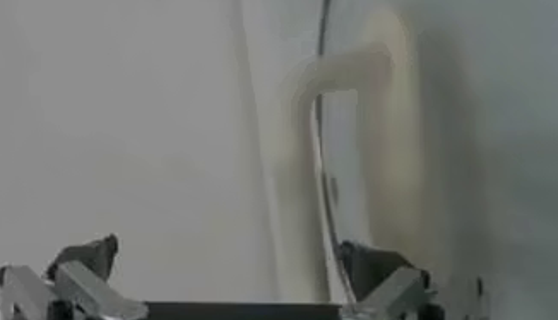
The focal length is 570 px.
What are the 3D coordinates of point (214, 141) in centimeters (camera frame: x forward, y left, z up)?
(54.5, 6.4, 1.9)

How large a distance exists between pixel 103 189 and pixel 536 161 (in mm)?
407

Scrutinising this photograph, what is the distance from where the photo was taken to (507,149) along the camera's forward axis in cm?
20.9

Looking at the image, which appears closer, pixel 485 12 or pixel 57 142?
pixel 485 12

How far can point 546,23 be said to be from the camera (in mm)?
182

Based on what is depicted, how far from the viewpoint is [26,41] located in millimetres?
500

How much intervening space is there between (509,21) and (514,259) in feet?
0.278

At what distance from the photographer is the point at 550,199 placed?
0.195 meters

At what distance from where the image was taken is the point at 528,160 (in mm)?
201

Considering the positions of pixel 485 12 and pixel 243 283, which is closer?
pixel 485 12

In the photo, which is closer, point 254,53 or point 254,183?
point 254,53

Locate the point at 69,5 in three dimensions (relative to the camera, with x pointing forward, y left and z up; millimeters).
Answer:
(511, 201, 147)

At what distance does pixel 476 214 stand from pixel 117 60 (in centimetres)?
37.4

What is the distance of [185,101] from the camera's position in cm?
53.8

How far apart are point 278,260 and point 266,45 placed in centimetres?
21.2

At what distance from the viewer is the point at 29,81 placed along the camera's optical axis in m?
0.501

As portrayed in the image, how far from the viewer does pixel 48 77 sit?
1.658ft

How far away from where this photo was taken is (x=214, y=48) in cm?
54.6

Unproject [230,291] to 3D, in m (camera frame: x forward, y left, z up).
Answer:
(0.547, 0.048, -0.124)

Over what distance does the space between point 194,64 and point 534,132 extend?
15.46 inches

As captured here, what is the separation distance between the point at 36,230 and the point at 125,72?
16.8 centimetres

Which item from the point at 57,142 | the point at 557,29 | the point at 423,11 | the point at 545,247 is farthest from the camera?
the point at 57,142

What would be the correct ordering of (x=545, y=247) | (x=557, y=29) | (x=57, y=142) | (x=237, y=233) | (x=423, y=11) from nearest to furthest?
(x=557, y=29) < (x=545, y=247) < (x=423, y=11) < (x=57, y=142) < (x=237, y=233)
